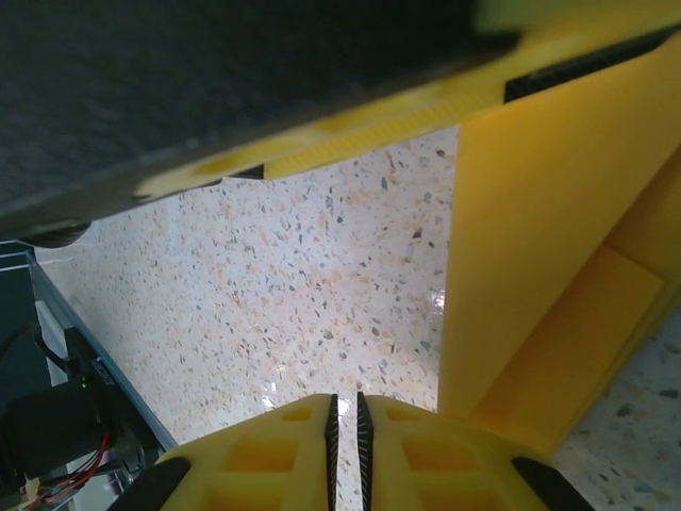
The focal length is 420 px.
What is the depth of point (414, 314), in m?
0.105
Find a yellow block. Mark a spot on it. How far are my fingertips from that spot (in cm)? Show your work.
Where the fingertips would meet: at (348, 414), depth ≈ 9.3 cm
Yellow block: at (554, 165), depth ≈ 7.0 cm
Ahead = object depth - fingertip depth = 7.0 - 9.3 = -2.3 cm
Right of the fingertips ≈ 3.4 cm
Down from the fingertips ≈ -5.0 cm
Distance = √(ahead² + right² + down²) = √((-2.3)² + 3.4² + (-5.0)²) = 6.5 cm
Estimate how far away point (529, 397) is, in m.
0.083
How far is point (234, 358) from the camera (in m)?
0.181
